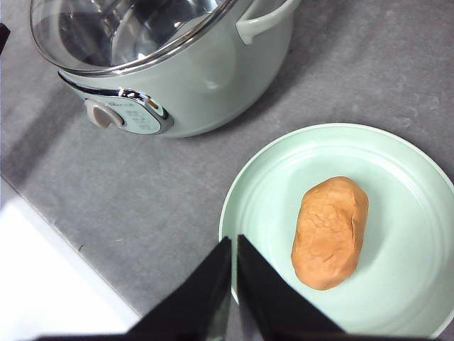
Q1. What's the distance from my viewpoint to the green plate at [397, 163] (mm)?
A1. ~285 mm

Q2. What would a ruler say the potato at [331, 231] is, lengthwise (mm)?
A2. ~90 mm

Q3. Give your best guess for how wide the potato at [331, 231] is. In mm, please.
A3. ~50 mm

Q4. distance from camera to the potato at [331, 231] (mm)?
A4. ~234 mm

